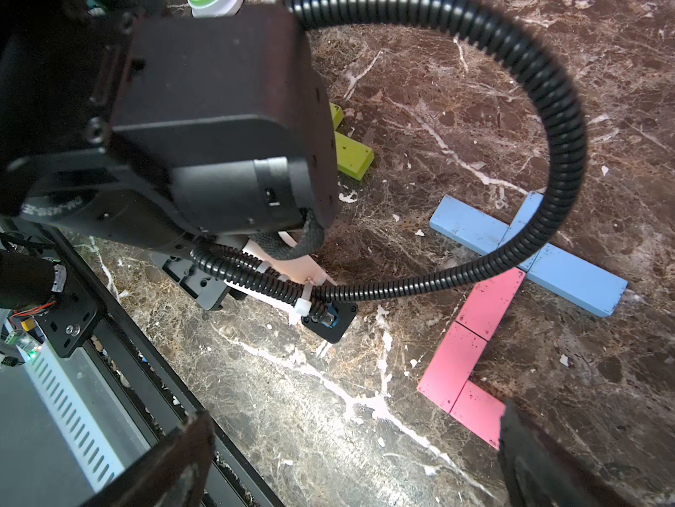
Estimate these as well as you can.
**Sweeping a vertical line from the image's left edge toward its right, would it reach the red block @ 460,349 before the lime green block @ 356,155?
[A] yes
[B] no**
B

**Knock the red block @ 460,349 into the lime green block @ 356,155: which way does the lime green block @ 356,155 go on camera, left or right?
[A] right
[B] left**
B

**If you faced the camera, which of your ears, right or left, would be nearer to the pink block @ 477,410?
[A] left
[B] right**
A

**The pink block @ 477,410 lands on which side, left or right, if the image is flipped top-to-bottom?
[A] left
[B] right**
B

